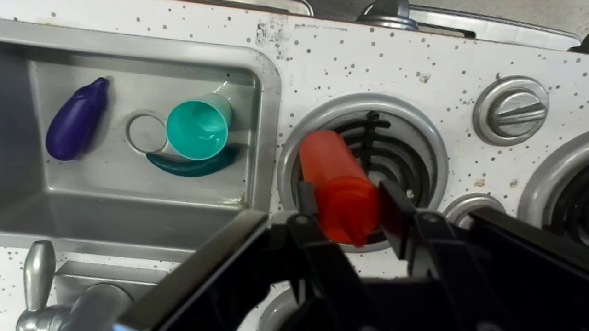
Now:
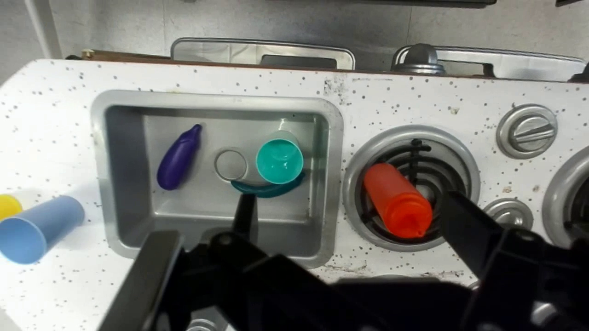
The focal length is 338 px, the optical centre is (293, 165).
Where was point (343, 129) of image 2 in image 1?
[281, 93]
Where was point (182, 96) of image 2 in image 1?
[59, 30]
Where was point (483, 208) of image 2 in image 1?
[448, 204]
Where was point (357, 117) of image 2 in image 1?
[299, 78]
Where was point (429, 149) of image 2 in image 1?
[387, 125]
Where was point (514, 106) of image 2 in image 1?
[499, 78]
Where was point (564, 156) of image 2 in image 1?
[552, 145]
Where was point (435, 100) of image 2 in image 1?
[400, 62]
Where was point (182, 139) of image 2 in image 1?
[80, 94]
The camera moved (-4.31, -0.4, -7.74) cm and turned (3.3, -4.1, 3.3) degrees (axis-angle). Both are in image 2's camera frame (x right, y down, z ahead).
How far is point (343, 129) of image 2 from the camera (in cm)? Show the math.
Same point in image 1: (281, 93)
Lens distortion: small
With the camera's turn undone = (281, 93) rotated by (-3.3, 4.1, -3.3) degrees = (302, 113)
Shift in x = 302 - 343 = -41 px
Pixels from centre = 302 - 293 = 9 px
Depth = (focal length · move right - pixels from centre · move ahead) / shift = (338 · (-4.31) - 9 · (-7.74)) / (-41) = (-1456.78 - (-69.66)) / (-41) = -1387.12 / (-41) = 33.8 cm
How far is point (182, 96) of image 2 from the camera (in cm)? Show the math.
Same point in image 1: (59, 30)
Lens distortion: small
With the camera's turn undone = (59, 30) rotated by (-3.3, 4.1, -3.3) degrees = (91, 70)
Shift in x = 91 - 182 = -91 px
Pixels from centre = 91 - 293 = -202 px
Depth = (focal length · move right - pixels from centre · move ahead) / shift = (338 · (-4.31) - (-202) · (-7.74)) / (-91) = (-1456.78 - 1563.48) / (-91) = -3020.26 / (-91) = 33.2 cm
